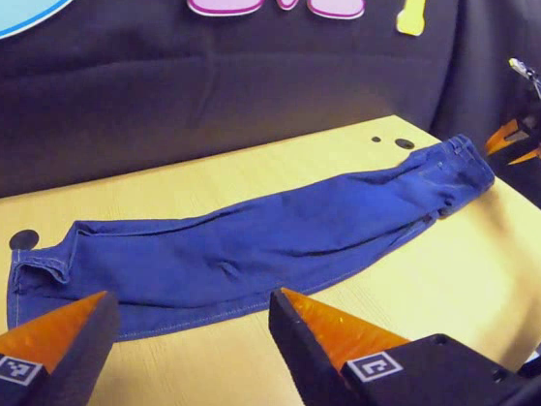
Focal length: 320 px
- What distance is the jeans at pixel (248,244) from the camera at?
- Maybe 0.423 m.
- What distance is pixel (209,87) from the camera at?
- Maybe 0.434 m.
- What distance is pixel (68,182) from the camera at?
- Maybe 0.450 m.
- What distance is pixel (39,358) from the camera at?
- Maybe 0.070 m.
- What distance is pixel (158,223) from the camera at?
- Maybe 0.426 m.
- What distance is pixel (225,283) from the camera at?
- Maybe 0.373 m.
